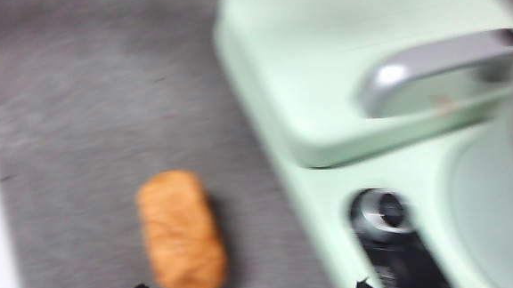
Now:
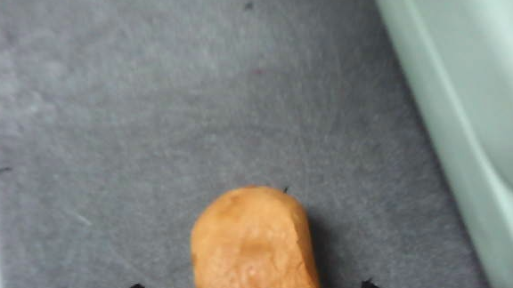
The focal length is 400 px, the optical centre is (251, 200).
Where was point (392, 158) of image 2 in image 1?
[247, 160]
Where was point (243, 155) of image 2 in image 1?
[163, 162]
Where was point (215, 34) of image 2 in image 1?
[140, 96]
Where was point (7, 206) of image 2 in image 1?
[10, 200]
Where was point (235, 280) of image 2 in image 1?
[166, 213]
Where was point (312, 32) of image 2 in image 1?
[198, 95]
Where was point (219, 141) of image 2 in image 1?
[148, 156]
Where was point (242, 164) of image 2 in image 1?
[163, 168]
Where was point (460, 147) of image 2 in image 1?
[271, 146]
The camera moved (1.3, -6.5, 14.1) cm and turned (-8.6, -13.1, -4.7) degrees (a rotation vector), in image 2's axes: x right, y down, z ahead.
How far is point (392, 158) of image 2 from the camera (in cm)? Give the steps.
Match in image 1: (247, 160)
Lens distortion: small
Corrected for the turn = (247, 160) rotated by (8.6, 13.1, 4.7) degrees = (347, 100)
Shift in y = 100 - 158 = -58 px
Pixels from centre = 100 - 200 = -100 px
Depth = (focal length · move down - pixels from centre · move ahead) / shift = (400 · (-6.5) - (-100) · 14.1) / (-58) = (-2600 - (-1410)) / (-58) = -1190 / (-58) = 20.5 cm
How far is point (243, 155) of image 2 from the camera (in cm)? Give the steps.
Match in image 1: (163, 162)
Lens distortion: small
Corrected for the turn = (163, 162) rotated by (8.6, 13.1, 4.7) degrees = (261, 98)
Shift in y = 98 - 155 = -57 px
Pixels from centre = 98 - 200 = -102 px
Depth = (focal length · move down - pixels from centre · move ahead) / shift = (400 · (-6.5) - (-102) · 14.1) / (-57) = (-2600 - (-1438.2)) / (-57) = -1161.8 / (-57) = 20.4 cm
